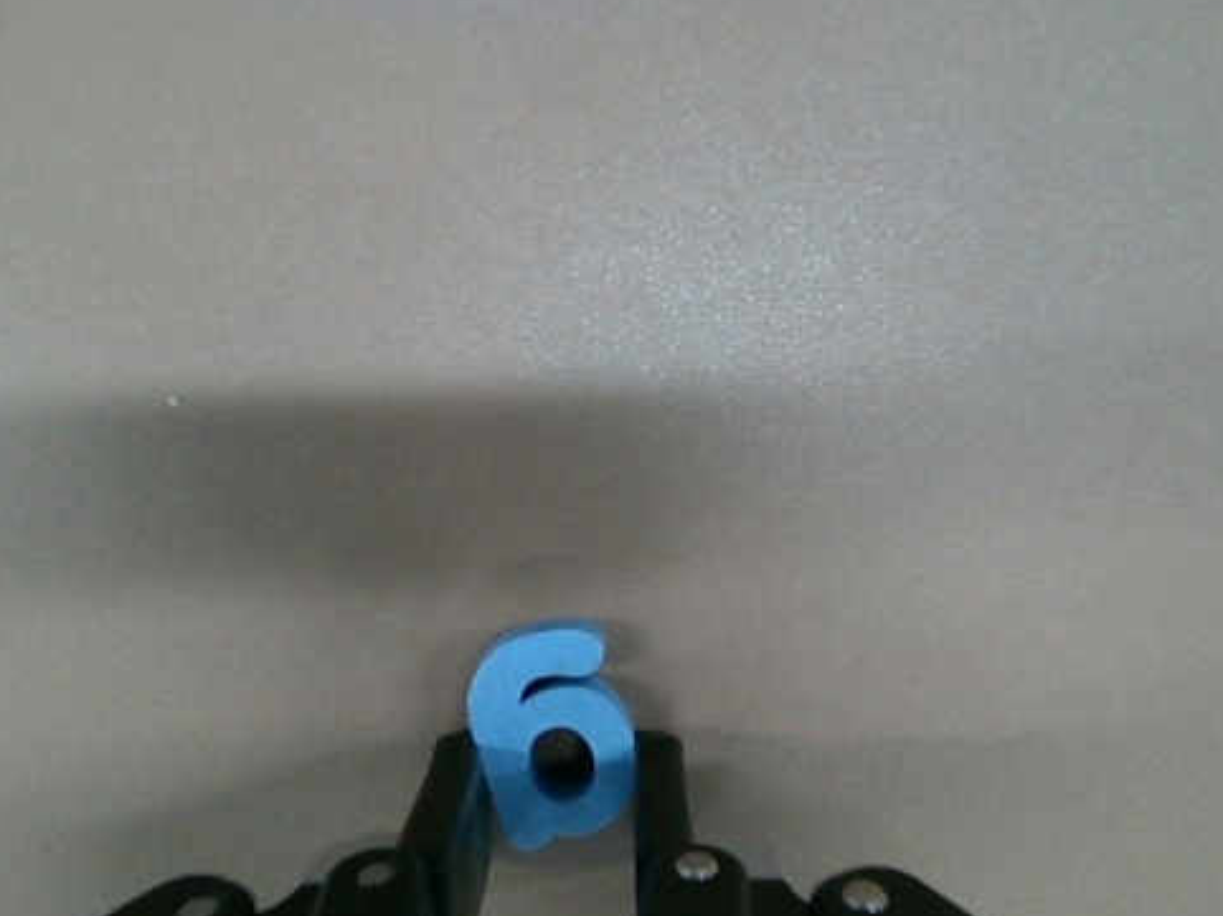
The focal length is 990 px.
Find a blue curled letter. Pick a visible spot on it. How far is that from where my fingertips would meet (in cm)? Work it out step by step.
Where the fingertips would meet: pixel (560, 787), depth ≈ 16.4 cm
Blue curled letter: pixel (536, 686), depth ≈ 15.2 cm
Ahead = object depth − fingertip depth = 15.2 − 16.4 = -1.2 cm
Right of the fingertips ≈ -0.3 cm
Down from the fingertips ≈ -2.0 cm
Straight-line distance = √(ahead² + right² + down²) = √((-1.2)² + (-0.3)² + (-2.0)²) = 2.4 cm
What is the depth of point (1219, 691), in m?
0.161
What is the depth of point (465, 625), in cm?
15.5
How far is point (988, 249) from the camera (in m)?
0.156
